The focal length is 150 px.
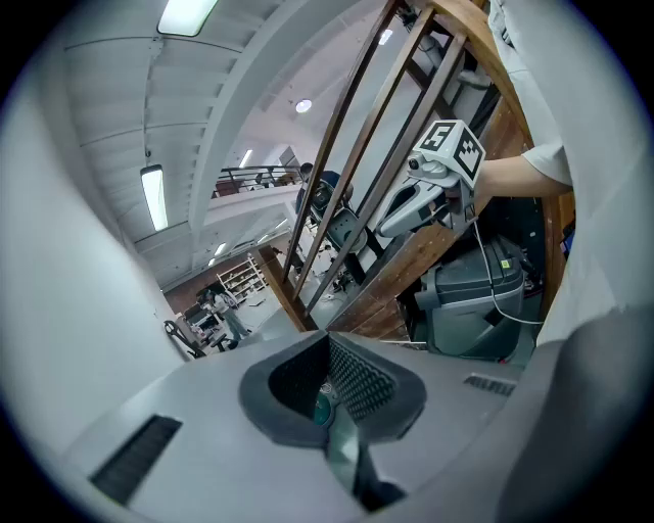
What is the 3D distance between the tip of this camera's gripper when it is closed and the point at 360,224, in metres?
0.729

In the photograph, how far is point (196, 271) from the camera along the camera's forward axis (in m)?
5.475

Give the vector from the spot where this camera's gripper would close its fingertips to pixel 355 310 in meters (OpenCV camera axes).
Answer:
(0.227, 0.379, 1.139)

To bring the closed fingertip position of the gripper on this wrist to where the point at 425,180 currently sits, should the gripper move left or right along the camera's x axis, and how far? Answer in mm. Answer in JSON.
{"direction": "right", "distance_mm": 143}

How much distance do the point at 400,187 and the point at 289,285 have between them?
1464mm

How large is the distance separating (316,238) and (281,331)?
7.073 ft

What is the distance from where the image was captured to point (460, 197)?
0.187 m

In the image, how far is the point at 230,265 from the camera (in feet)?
20.454

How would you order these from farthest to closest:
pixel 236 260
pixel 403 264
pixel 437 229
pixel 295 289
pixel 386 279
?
pixel 236 260 → pixel 295 289 → pixel 386 279 → pixel 403 264 → pixel 437 229

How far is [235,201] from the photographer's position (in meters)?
3.074

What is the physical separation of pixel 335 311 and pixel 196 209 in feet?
8.854

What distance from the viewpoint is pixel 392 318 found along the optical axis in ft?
3.525

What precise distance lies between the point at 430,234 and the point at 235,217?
146.66 inches

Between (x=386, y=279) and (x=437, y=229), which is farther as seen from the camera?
(x=386, y=279)

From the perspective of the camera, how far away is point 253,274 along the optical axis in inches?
226.84

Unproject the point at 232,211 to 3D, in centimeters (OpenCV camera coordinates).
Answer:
(-211.0, -104.7, 305.3)

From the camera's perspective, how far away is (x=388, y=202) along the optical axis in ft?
0.772

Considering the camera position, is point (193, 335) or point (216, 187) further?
point (216, 187)

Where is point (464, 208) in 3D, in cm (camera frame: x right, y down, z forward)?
(22.6, -8.2, 19.8)

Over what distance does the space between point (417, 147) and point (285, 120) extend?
630.9 cm

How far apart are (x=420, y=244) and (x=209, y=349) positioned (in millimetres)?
2520

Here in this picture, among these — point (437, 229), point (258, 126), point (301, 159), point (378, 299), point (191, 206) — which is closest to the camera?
point (437, 229)

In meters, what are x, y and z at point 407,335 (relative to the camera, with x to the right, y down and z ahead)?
(0.633, 0.609, 1.068)

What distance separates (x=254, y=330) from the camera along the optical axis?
9.889ft

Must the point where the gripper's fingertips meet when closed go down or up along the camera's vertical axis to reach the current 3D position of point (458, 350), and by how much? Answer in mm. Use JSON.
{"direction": "down", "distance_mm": 521}

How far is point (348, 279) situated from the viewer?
3.083 metres

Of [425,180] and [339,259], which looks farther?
[339,259]
